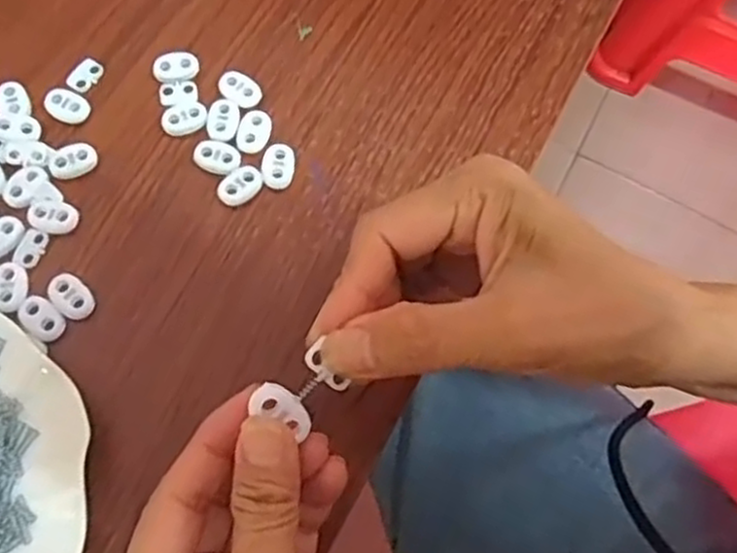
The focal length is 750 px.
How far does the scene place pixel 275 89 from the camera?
1.222ft

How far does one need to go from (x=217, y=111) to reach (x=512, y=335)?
0.202m

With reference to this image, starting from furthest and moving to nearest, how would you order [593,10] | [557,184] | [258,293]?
[557,184] > [593,10] > [258,293]

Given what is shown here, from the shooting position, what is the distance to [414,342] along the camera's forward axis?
9.21 inches

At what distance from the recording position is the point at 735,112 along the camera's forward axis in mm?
1038

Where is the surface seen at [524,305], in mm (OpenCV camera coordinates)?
(46, 8, 231)

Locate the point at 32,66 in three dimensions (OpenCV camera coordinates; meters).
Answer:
(-0.169, -0.105, 0.358)

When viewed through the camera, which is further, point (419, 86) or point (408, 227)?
point (419, 86)

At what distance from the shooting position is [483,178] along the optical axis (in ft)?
0.806

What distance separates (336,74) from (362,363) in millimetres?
193

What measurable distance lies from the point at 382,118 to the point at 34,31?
7.28 inches

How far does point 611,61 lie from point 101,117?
830 mm

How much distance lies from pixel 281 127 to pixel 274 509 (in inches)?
7.81

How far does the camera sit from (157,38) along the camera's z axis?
1.223ft

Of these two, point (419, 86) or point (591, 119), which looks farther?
point (591, 119)

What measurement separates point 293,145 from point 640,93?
0.791m

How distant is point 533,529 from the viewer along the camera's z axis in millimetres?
444

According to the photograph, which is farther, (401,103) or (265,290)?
(401,103)

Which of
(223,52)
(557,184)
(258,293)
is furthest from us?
(557,184)

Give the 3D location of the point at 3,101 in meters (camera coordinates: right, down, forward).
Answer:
(-0.178, -0.085, 0.347)

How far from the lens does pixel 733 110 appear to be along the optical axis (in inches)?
40.89

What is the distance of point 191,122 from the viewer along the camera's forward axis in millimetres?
358

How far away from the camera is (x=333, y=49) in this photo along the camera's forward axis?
388 millimetres
